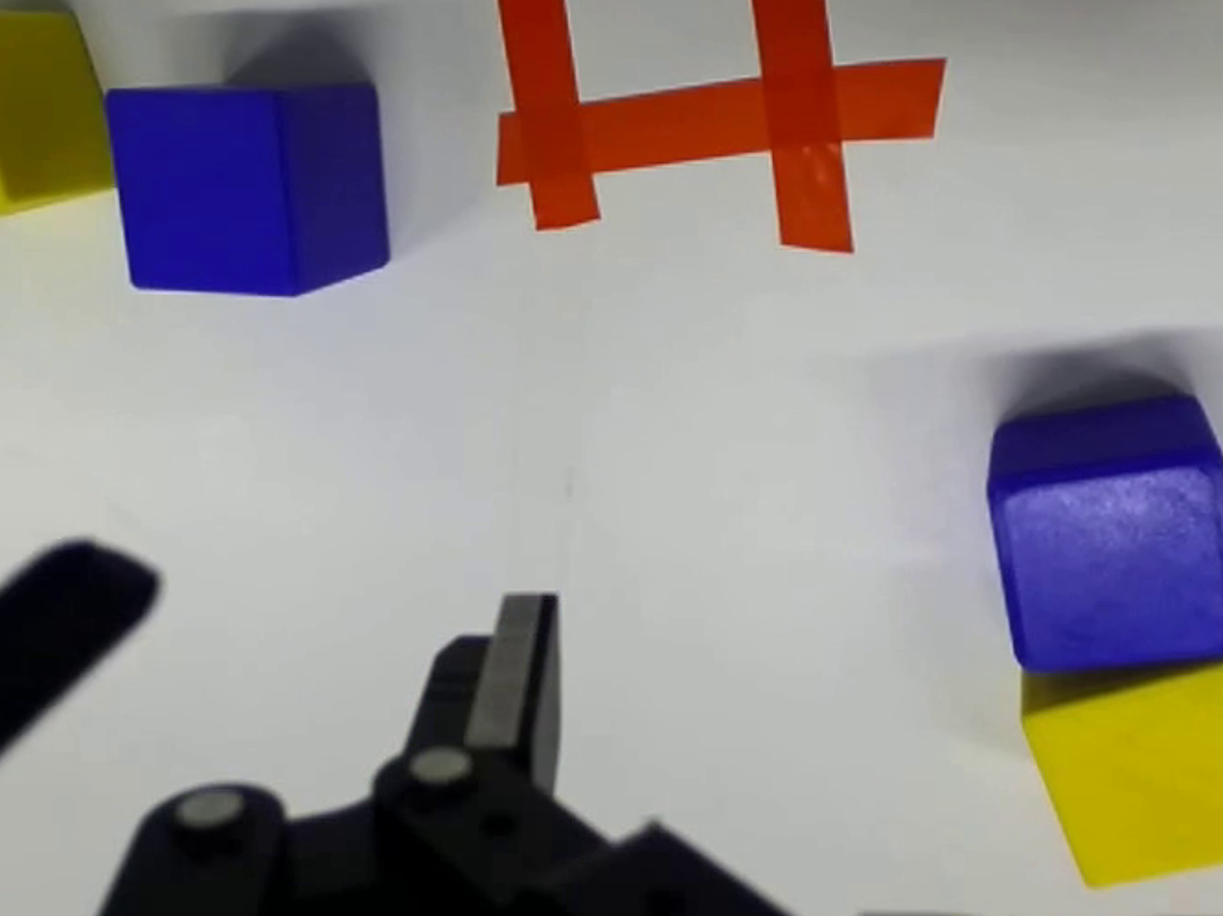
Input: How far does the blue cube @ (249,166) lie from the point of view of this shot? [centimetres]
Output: 30.8 centimetres or so.
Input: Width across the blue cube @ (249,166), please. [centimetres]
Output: Somewhere near 6.7 centimetres.
